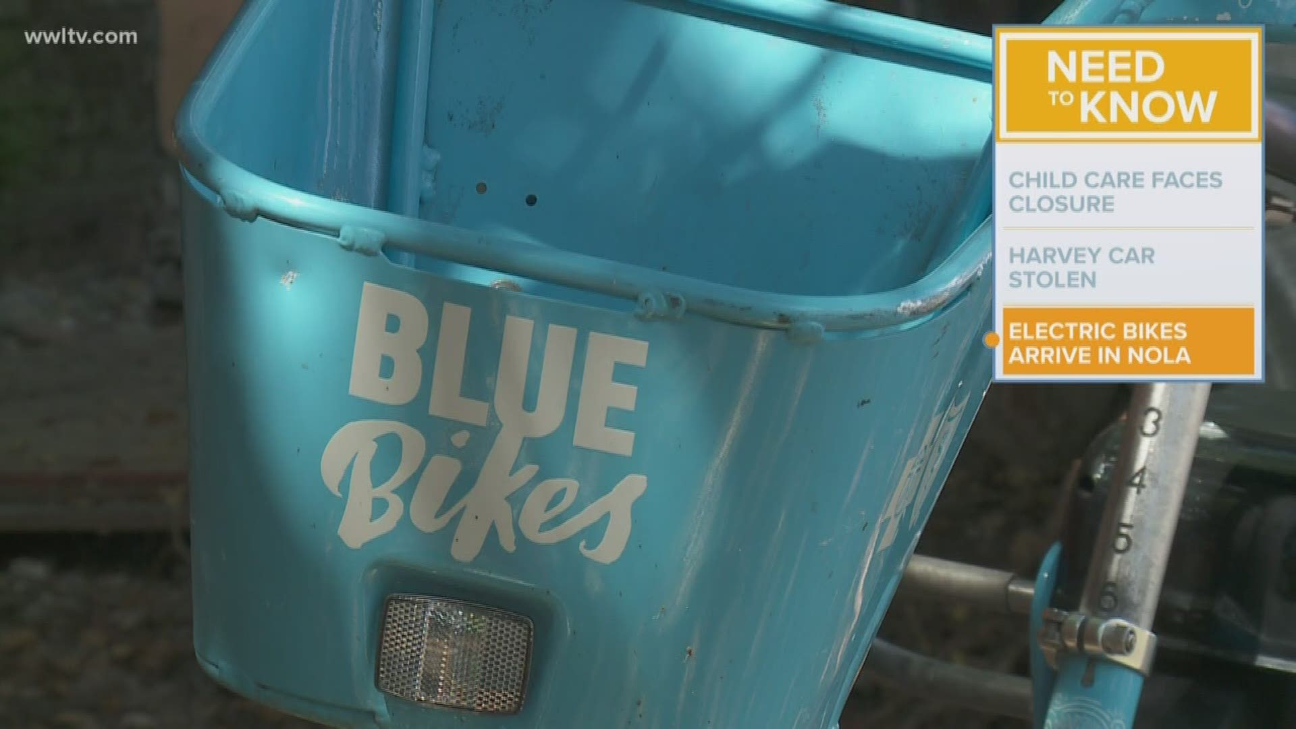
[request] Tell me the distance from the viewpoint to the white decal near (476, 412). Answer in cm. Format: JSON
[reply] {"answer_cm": 131.6}
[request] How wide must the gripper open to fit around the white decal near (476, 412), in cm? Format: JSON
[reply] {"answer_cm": 15.7}
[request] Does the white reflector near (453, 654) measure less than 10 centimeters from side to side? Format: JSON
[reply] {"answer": true}
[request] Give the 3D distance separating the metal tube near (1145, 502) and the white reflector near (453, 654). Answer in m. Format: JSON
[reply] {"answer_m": 0.482}
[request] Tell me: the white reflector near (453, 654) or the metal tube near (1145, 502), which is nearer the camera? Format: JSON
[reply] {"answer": "white reflector"}
